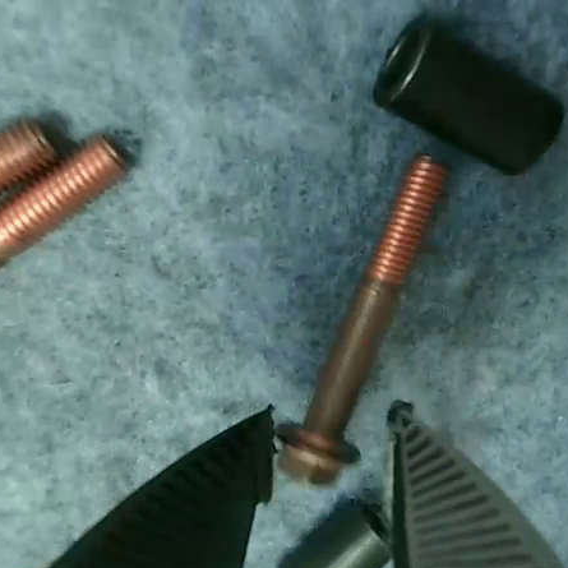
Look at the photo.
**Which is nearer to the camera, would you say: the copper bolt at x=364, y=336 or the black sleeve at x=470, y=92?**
The black sleeve

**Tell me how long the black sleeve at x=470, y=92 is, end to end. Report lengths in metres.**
Approx. 0.035 m

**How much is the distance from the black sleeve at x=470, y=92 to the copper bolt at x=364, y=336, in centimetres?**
Approx. 5.2 cm

